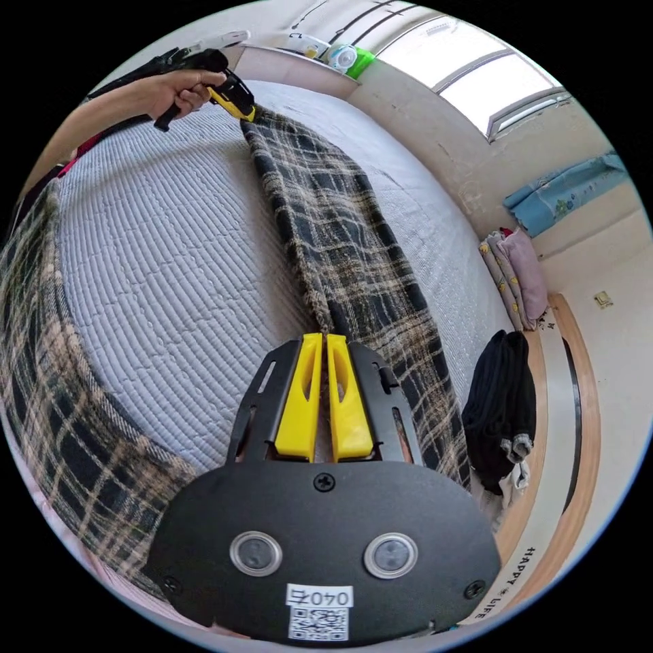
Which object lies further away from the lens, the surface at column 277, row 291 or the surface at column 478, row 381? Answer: the surface at column 478, row 381
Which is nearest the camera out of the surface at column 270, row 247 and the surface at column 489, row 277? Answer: the surface at column 270, row 247
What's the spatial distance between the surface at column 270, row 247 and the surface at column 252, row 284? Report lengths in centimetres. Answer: 5.5 centimeters
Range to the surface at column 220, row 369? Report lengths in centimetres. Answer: 14.4 centimeters
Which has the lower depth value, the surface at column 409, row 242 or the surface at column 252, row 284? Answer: the surface at column 252, row 284
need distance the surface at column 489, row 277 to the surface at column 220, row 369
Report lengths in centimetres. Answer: 131.1 centimeters
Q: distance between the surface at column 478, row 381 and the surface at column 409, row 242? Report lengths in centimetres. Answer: 37.1 centimeters
